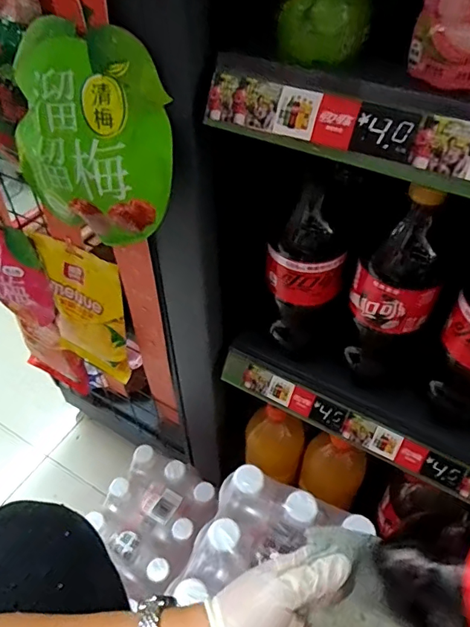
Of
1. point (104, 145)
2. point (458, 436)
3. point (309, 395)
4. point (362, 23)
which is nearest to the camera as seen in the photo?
point (362, 23)

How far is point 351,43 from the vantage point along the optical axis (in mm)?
323

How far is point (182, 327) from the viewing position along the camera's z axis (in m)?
0.583

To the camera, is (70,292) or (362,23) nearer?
(362,23)

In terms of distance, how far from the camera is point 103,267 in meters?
0.580

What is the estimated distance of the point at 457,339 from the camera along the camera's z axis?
436 mm

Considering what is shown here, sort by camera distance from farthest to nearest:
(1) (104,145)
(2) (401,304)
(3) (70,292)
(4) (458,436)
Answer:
(3) (70,292), (4) (458,436), (2) (401,304), (1) (104,145)

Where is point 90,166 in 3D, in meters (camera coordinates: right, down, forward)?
(-0.118, -0.120, 0.392)

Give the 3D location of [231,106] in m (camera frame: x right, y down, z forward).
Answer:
(-0.002, -0.149, 0.346)

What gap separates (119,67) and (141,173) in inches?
3.04

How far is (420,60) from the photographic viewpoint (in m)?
0.299

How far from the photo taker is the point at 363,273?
0.445 metres

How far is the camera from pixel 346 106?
12.18 inches

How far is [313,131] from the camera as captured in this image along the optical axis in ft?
1.059

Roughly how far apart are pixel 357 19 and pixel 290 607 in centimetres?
38.7

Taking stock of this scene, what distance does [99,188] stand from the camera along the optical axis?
0.403 metres

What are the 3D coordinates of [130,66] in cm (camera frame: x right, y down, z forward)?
(-7.7, -18.3, 35.5)

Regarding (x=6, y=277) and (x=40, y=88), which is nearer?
(x=40, y=88)

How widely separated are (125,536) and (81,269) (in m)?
0.374

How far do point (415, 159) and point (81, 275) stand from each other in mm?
439

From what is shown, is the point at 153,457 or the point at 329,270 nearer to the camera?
the point at 329,270

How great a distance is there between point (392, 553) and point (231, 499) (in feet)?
0.641

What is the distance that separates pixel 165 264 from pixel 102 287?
126mm
